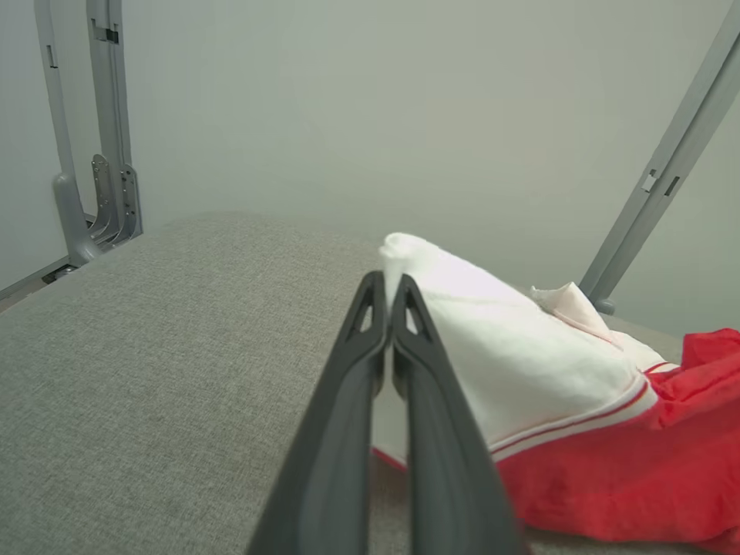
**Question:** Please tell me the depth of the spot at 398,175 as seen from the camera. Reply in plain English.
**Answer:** About 0.703 m from the camera.

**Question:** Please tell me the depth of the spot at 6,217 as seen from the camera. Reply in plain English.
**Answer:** About 0.657 m from the camera.

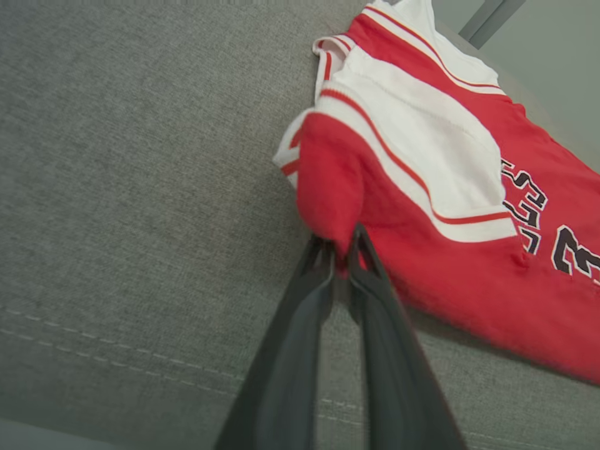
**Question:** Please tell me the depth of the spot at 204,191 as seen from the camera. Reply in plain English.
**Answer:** About 0.135 m from the camera.

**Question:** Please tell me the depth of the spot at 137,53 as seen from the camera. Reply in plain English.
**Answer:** About 0.144 m from the camera.

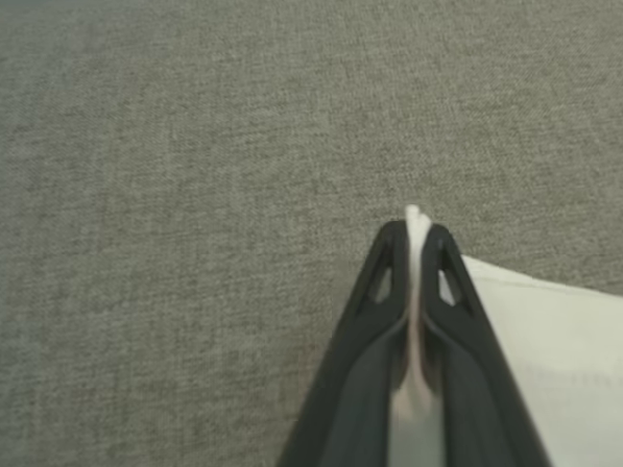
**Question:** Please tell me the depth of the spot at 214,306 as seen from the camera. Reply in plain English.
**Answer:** About 0.127 m from the camera.

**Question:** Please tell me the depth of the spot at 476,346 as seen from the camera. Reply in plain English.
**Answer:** About 0.075 m from the camera.

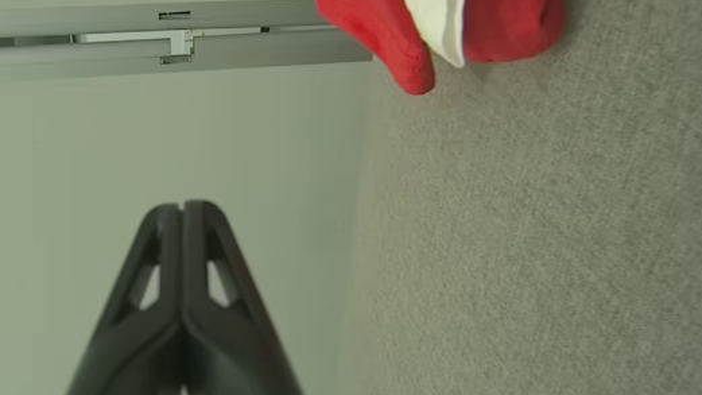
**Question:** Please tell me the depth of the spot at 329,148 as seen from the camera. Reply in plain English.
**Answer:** About 0.712 m from the camera.

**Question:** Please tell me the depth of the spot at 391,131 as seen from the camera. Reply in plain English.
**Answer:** About 0.345 m from the camera.

